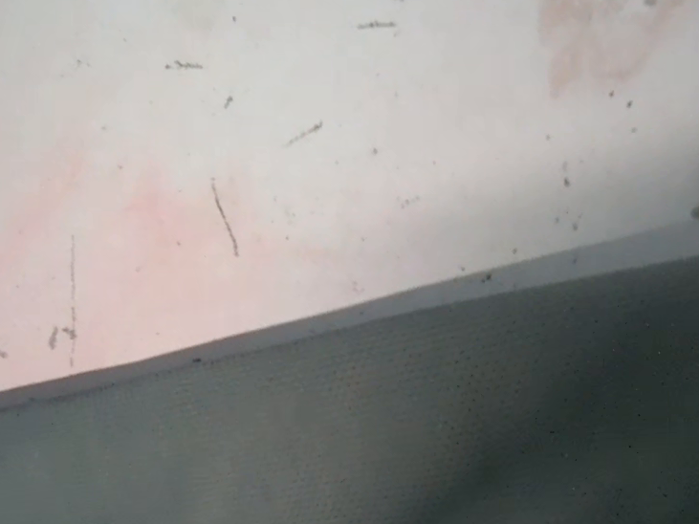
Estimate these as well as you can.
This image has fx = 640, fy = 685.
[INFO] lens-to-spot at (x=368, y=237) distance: 13.3 centimeters
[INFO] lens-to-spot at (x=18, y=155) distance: 19.6 centimeters
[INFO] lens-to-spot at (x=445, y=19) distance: 13.4 centimeters
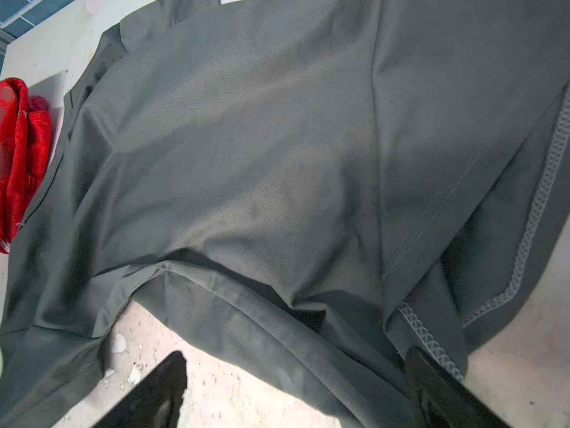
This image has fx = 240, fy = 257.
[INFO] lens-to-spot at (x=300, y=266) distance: 16.8 centimeters
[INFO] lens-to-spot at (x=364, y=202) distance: 15.8 centimeters
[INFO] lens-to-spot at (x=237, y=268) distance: 18.9 centimeters
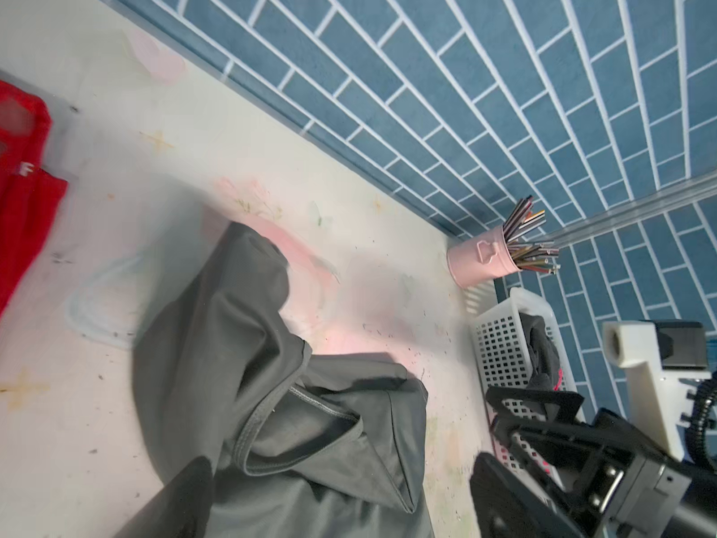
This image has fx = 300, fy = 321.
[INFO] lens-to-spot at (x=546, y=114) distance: 49.2 centimeters
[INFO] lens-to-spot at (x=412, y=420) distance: 34.3 centimeters
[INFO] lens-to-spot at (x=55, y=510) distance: 16.3 centimeters
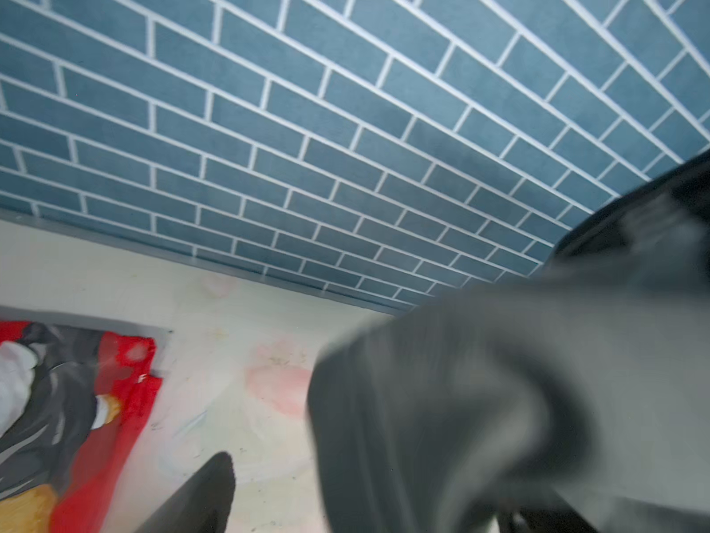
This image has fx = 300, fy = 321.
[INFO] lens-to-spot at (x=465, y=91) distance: 41.1 centimeters
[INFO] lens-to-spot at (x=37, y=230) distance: 44.3 centimeters
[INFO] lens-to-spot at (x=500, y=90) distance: 41.5 centimeters
